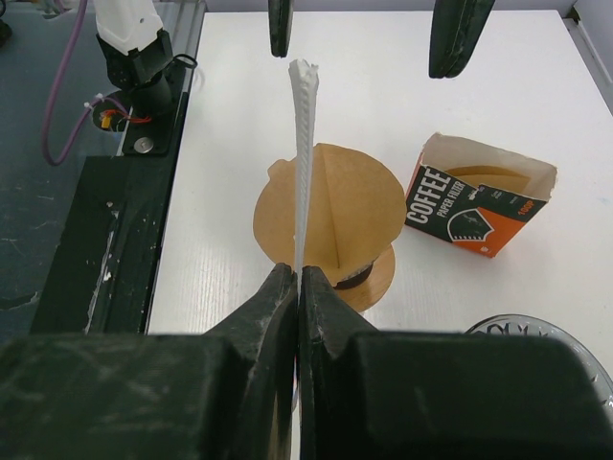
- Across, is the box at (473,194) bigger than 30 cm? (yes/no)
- no
